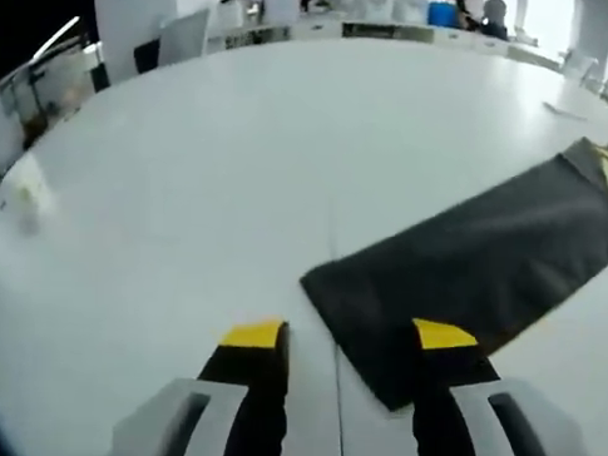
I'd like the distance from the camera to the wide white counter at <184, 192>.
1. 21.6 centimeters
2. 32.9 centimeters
1
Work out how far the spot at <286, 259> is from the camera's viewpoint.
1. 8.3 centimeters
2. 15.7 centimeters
2
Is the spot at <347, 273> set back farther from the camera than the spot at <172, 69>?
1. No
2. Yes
1
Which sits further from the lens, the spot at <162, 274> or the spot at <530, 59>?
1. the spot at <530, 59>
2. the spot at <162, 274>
1
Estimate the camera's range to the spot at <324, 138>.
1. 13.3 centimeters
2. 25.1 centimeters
2
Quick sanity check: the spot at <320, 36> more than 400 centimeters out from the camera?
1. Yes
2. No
2
